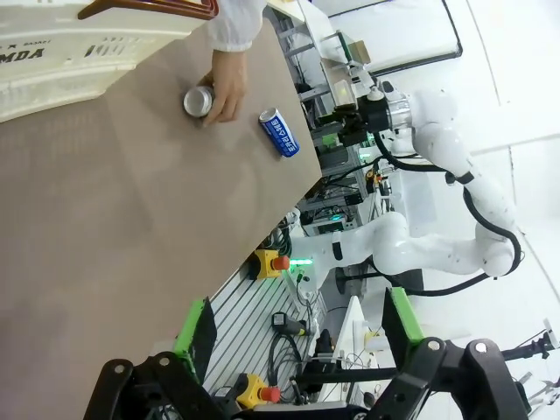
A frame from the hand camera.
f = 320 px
point [486, 192] depth from viewpoint ... 0.65 meters.
range to point [68, 260] ... 0.29 meters.
point [355, 362] distance from viewpoint ... 1.10 meters.
